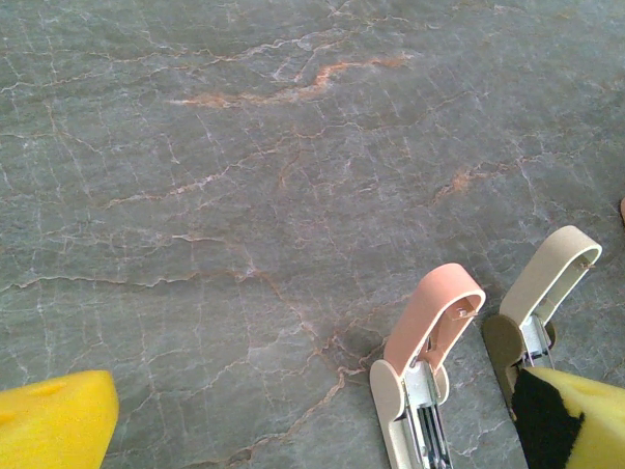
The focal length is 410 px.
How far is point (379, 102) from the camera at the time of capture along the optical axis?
27.4 cm

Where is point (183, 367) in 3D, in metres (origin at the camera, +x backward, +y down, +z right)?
(-0.173, 0.057, -0.055)

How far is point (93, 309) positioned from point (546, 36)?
1.423ft

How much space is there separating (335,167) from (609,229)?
223 mm

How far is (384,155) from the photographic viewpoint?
25.7 centimetres

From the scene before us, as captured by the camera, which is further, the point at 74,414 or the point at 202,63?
the point at 202,63

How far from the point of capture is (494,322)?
22.2 cm

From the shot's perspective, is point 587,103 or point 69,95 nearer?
point 69,95

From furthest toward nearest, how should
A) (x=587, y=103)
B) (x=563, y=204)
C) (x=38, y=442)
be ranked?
(x=587, y=103) → (x=563, y=204) → (x=38, y=442)

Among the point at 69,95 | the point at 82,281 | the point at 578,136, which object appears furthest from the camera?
the point at 578,136

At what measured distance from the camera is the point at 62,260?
0.17 m

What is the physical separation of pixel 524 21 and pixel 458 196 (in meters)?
0.23

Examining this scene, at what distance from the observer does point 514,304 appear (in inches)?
8.34

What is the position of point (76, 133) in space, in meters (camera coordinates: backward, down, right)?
(-0.196, -0.049, -0.115)

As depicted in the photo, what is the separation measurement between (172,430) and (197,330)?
41 millimetres

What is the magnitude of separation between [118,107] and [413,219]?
0.17 m

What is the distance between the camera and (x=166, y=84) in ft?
0.73

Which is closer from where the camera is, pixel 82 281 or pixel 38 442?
pixel 38 442

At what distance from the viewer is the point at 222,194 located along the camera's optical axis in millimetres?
210

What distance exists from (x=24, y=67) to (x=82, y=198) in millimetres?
77

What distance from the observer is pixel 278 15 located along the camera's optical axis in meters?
0.27

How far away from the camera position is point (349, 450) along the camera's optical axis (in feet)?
0.60

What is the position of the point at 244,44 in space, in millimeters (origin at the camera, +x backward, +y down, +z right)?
(-253, -118, -43)
